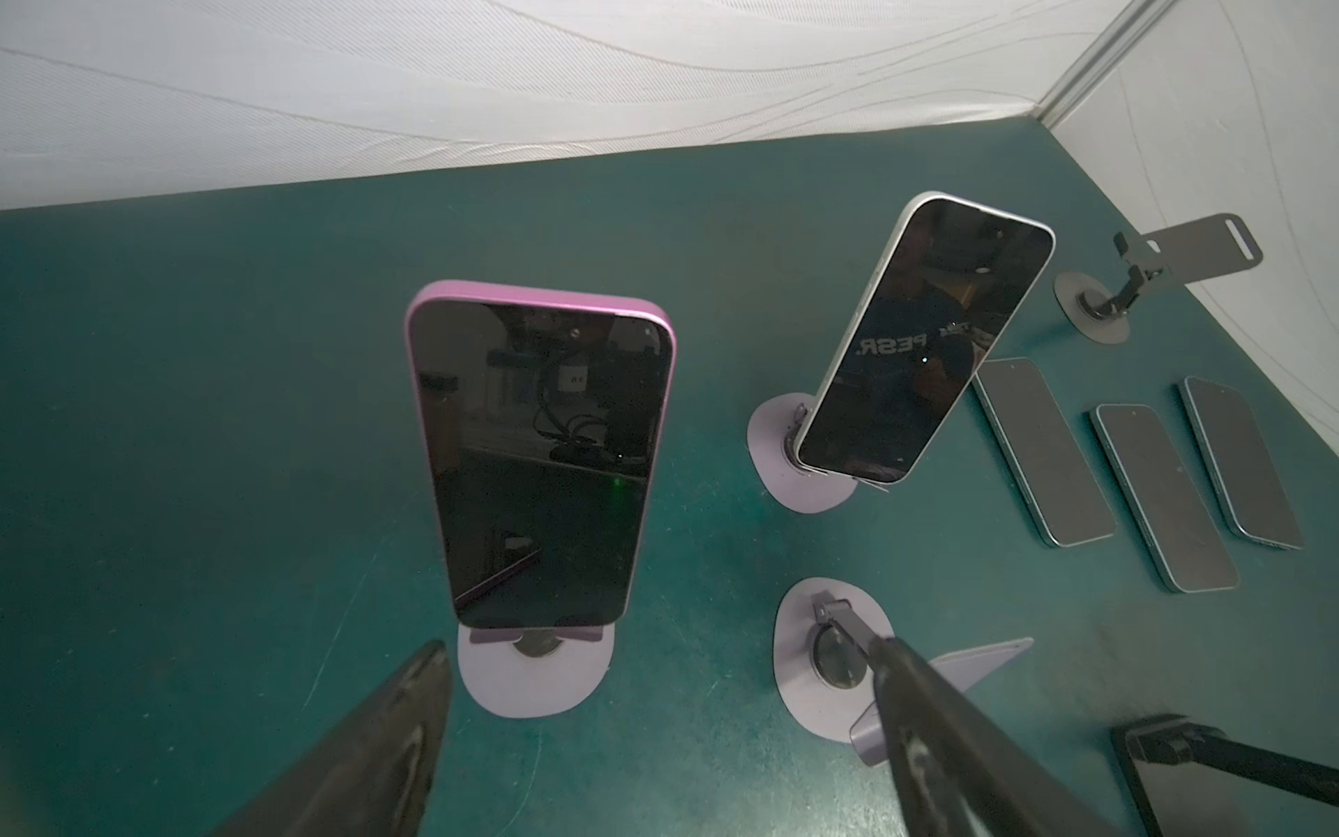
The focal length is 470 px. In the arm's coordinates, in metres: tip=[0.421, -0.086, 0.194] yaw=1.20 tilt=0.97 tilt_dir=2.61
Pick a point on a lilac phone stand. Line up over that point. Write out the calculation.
Lilac phone stand: pixel (535, 676)
Going straight down, the gripper lands at: (590, 666)
Gap right in the picture ≈ -0.027 m
Gap up in the picture ≈ -0.004 m
Picture right, in the arm's axes = (cos(yaw), sin(yaw)) = (cos(1.20), sin(1.20)) = (0.362, 0.932)
Picture up, in the arm's axes = (-sin(yaw), cos(yaw)) = (-0.932, 0.362)
Move = gap right · picture right + gap up · picture up = -0.027 · (0.362, 0.932) + (-0.004) · (-0.932, 0.362) = (-0.006, -0.027) m
Target = tip + move = (0.421, -0.086) + (-0.006, -0.027) = (0.415, -0.113) m
Length of the move = √((-0.006)² + (-0.027)²) = 0.028 m
Lined up to begin with (within 0.02 m)? 0.028 ≥ 0.02, so no
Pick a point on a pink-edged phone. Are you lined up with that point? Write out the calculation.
Pink-edged phone: pixel (538, 457)
Going straight down, the gripper lands at: (590, 666)
Gap right in the picture ≈ -0.031 m
Gap up in the picture ≈ 0.055 m
Picture right, in the arm's axes = (cos(yaw), sin(yaw)) = (cos(1.20), sin(1.20)) = (0.362, 0.932)
Picture up, in the arm's axes = (-sin(yaw), cos(yaw)) = (-0.932, 0.362)
Move = gap right · picture right + gap up · picture up = -0.031 · (0.362, 0.932) + 0.055 · (-0.932, 0.362) = (-0.062, -0.009) m
Target = tip + move = (0.421, -0.086) + (-0.062, -0.009) = (0.359, -0.095) m
Length of the move = √((-0.062)² + (-0.009)²) = 0.063 m
Lined up (within 0.02 m)? 0.063 ≥ 0.02, so no
